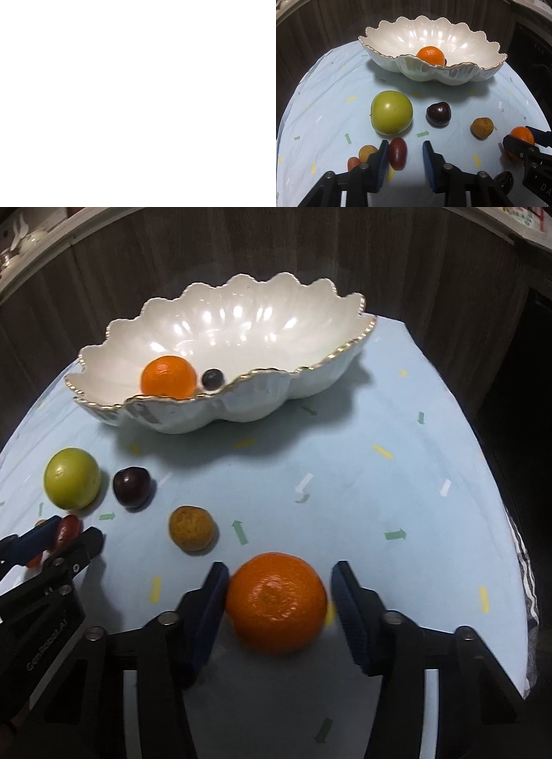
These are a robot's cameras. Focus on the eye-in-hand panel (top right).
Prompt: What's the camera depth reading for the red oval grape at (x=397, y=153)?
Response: 0.108 m.

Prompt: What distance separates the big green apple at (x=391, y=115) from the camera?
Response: 0.110 m.

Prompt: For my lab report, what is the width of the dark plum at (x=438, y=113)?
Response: 0.030 m.

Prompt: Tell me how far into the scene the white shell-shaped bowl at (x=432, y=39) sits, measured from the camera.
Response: 0.278 m.

